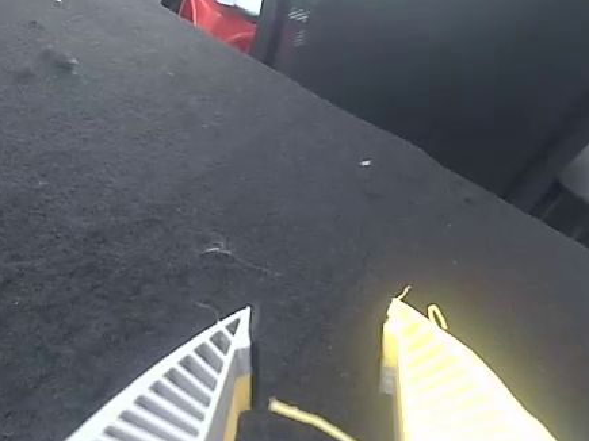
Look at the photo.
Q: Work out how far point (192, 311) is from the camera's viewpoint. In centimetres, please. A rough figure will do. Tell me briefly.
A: The camera sees point (192, 311) at a depth of 28 cm.
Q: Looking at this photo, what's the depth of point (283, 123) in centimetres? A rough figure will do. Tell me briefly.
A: The photo places point (283, 123) at a depth of 43 cm.
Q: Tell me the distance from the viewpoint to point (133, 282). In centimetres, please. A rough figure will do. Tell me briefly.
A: The z-distance from the camera to point (133, 282) is 29 cm.
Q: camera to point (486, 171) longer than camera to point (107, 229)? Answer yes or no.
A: Yes
